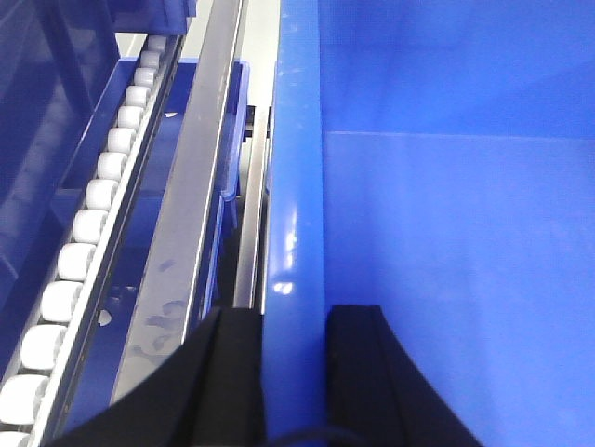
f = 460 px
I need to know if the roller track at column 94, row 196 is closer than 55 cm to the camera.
Yes.
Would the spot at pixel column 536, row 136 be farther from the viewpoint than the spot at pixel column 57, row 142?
No.
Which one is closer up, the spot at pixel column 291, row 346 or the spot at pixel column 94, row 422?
spot at pixel column 94, row 422
